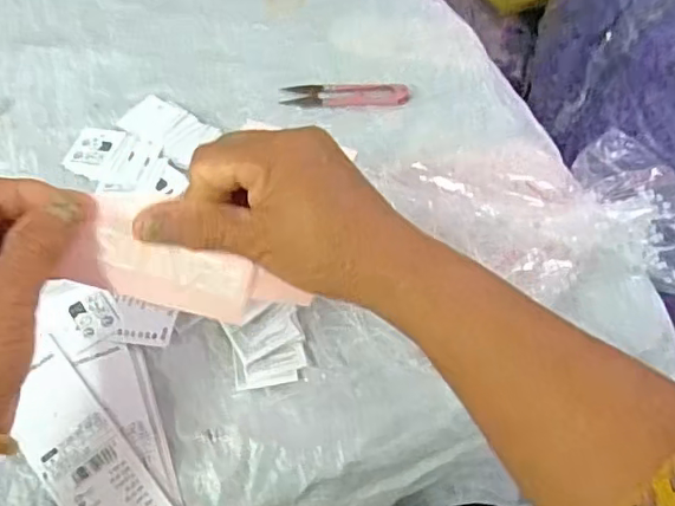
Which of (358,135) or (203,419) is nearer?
(203,419)

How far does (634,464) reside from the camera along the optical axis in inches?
10.57

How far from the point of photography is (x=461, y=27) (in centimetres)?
60.3

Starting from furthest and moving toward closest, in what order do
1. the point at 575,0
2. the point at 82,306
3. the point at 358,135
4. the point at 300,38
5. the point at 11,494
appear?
the point at 575,0 → the point at 300,38 → the point at 358,135 → the point at 82,306 → the point at 11,494

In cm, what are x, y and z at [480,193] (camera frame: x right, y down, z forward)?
(9.7, -4.1, 46.3)

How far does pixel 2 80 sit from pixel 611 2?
73.0 cm

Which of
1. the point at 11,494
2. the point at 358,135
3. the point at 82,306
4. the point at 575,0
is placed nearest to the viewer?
the point at 11,494

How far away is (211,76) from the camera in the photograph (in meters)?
0.57

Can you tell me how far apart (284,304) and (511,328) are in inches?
6.99

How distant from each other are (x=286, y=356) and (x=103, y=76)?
1.011 feet

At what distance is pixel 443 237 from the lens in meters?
0.44

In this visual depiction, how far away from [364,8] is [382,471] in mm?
407

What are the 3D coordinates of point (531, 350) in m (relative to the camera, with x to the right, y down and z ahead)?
(0.080, 0.040, 0.285)

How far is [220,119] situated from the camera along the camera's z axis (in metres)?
0.54

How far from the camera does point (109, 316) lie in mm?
429

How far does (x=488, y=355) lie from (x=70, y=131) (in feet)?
1.29

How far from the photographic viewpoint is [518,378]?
285 millimetres

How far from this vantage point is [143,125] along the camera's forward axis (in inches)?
20.79

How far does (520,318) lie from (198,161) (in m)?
0.16

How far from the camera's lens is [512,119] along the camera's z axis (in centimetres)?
54.5

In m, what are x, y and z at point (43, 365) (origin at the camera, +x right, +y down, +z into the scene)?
(-0.183, 0.070, 0.409)

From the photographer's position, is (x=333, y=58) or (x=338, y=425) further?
(x=333, y=58)

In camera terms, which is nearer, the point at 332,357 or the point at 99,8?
the point at 332,357
